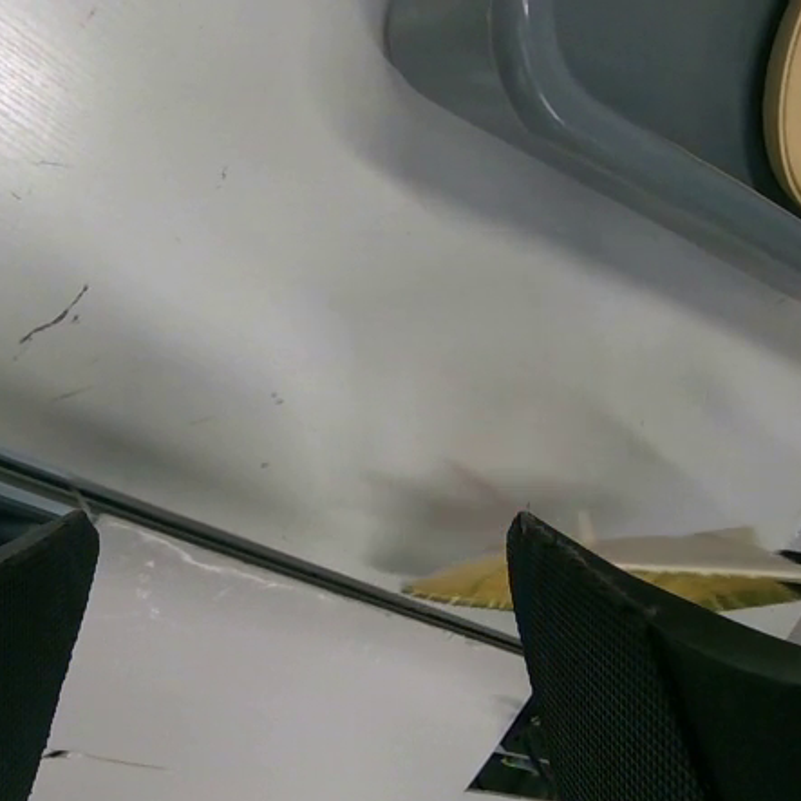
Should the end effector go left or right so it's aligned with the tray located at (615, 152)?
right
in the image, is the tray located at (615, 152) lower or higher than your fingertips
higher
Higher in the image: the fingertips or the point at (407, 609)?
the fingertips
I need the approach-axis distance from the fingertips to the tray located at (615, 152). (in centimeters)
16.0
